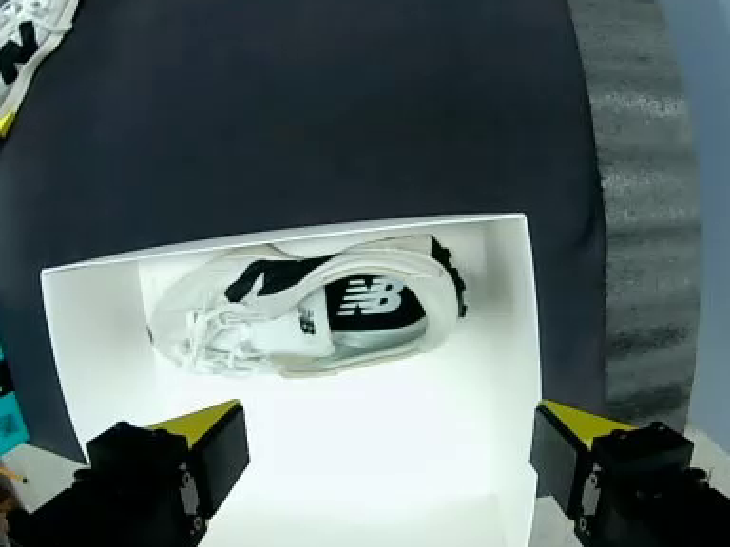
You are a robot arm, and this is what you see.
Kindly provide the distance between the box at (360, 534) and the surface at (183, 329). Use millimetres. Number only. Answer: 266
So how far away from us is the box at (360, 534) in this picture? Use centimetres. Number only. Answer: 35.0
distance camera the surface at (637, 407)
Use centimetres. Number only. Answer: 34.3
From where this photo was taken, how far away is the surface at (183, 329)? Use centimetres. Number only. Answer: 32.5
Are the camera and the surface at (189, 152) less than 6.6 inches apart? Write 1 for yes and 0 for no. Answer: 0
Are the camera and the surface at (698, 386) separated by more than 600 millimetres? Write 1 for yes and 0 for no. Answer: 0
